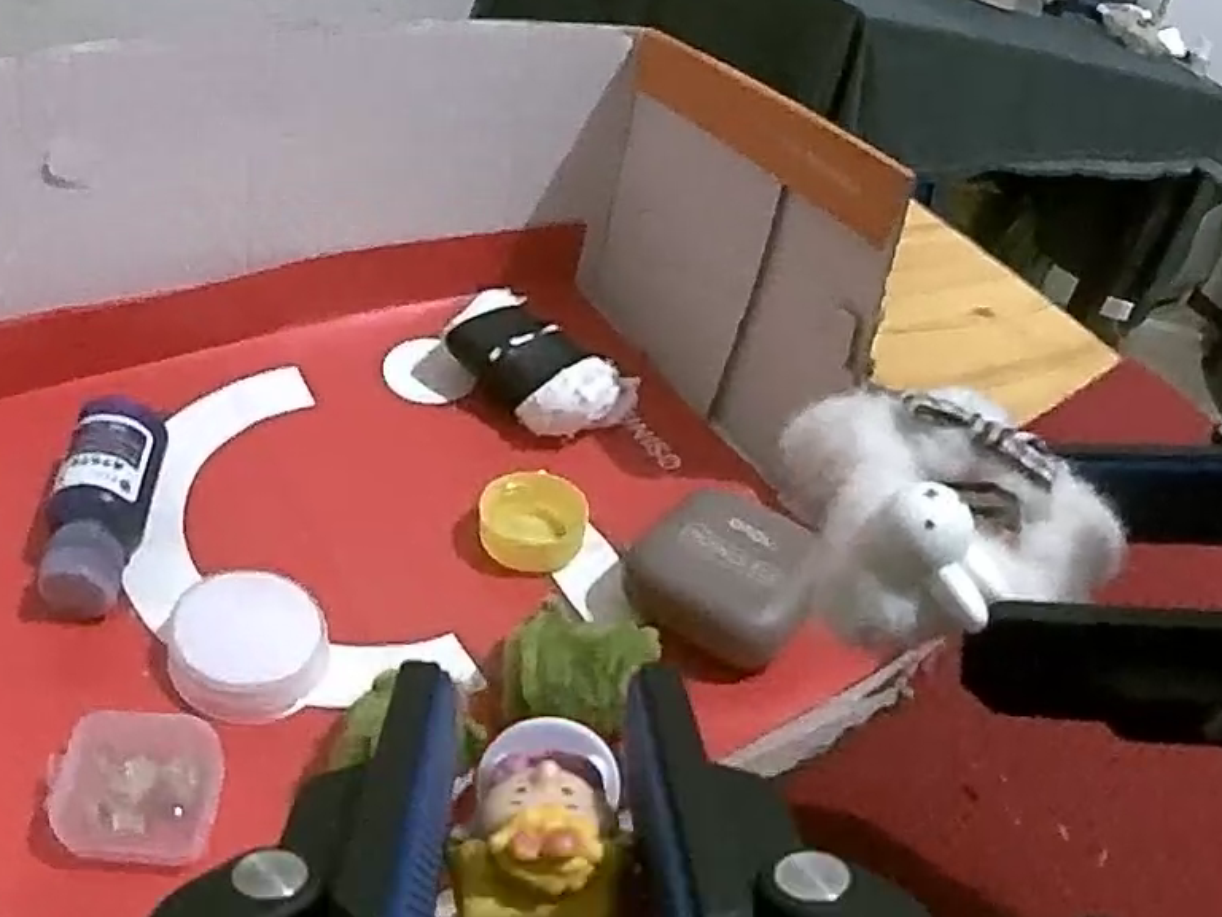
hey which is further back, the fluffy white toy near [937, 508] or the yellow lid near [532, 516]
The yellow lid.
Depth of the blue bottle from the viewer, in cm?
24.8 centimetres.
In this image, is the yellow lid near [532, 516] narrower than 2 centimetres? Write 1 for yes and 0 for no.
0
